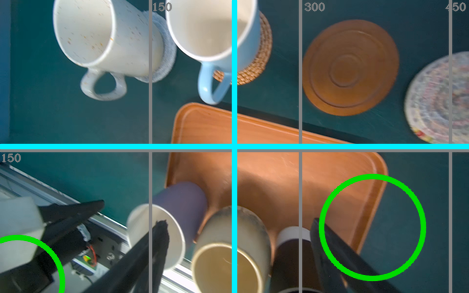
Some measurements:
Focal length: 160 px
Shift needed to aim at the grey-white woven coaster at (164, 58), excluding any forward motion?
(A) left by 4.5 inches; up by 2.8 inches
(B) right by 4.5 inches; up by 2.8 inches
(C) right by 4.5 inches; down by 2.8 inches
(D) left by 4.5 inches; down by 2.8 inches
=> A
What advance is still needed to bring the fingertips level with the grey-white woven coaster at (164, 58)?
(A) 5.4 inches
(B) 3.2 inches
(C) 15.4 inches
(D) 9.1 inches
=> D
